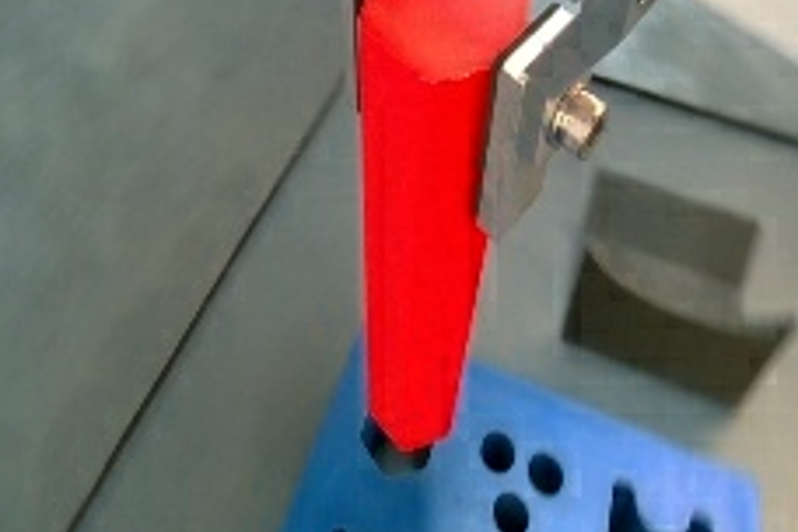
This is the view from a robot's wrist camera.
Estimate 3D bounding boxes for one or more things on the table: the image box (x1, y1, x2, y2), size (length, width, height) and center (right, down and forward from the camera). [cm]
- gray curved block: [564, 172, 794, 399], [11.7, 10.5, 6.6], [18.7, -0.3, 37.9] cm

